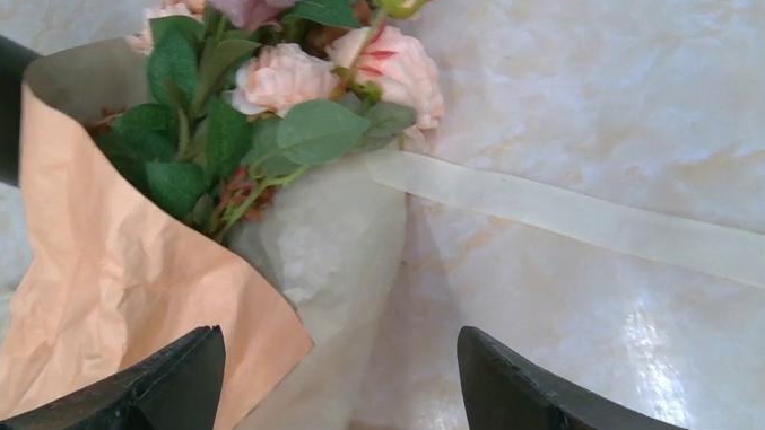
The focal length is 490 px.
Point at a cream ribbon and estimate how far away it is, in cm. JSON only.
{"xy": [742, 256], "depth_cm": 23.2}
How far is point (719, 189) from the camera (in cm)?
23.9
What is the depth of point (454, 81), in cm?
29.3
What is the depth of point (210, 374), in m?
0.135
